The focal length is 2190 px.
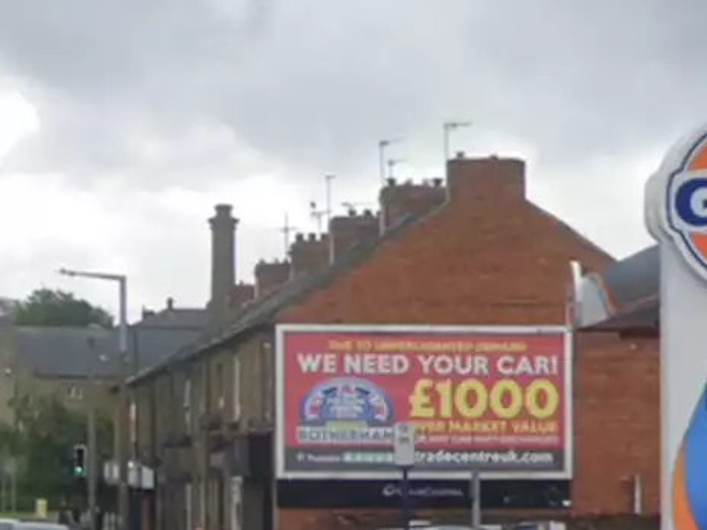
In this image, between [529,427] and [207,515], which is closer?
[529,427]

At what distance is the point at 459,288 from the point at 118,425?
1155cm

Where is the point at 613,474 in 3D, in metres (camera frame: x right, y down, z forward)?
(6.13, 4.95, 51.84)

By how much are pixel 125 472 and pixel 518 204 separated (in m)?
12.4

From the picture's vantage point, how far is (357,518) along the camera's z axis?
163 feet

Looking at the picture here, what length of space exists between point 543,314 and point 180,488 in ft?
68.5

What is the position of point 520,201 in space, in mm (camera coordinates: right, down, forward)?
(3890, -1471, 51455)

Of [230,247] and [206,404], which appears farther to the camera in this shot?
[230,247]

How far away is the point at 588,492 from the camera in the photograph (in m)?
51.6

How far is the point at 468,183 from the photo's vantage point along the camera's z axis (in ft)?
168

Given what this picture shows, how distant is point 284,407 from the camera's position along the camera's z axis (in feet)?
164

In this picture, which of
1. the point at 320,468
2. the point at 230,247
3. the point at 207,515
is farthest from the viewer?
the point at 230,247

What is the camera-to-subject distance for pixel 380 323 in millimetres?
50424

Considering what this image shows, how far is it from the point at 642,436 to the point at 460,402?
15.7 ft

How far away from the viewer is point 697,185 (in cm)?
2171

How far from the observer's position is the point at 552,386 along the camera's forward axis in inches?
2007

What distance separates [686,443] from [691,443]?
0.15 ft

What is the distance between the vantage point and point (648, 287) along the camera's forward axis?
2449 cm

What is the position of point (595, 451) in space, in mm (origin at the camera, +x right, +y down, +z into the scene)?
(5683, 4401, 51714)

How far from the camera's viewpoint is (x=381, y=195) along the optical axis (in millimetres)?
53306

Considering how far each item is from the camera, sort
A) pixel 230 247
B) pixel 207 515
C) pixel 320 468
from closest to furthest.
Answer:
pixel 320 468 → pixel 207 515 → pixel 230 247

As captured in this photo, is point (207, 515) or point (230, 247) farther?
point (230, 247)

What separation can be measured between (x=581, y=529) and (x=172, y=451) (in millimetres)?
24406
